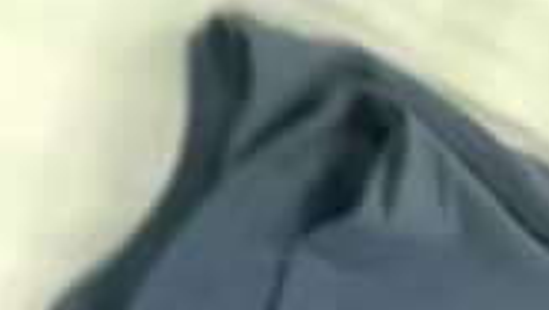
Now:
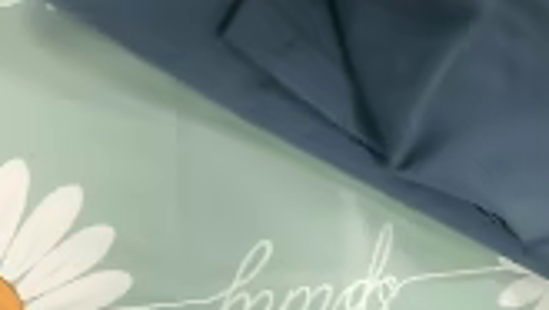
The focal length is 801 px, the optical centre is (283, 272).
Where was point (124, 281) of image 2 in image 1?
out of view
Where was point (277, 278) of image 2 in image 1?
out of view
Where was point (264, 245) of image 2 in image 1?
out of view
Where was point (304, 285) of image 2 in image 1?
out of view
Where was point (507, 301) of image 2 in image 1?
out of view
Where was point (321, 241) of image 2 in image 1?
out of view
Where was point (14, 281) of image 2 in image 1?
out of view
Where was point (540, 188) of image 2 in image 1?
out of view
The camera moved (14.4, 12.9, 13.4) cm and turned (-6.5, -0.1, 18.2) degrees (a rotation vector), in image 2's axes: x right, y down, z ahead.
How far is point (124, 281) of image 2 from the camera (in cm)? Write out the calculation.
Match in image 1: out of view, so can't triangulate
Depth by eye ≈ 30.7 cm
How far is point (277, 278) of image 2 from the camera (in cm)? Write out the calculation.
Match in image 1: out of view, so can't triangulate
Depth by eye ≈ 34.1 cm
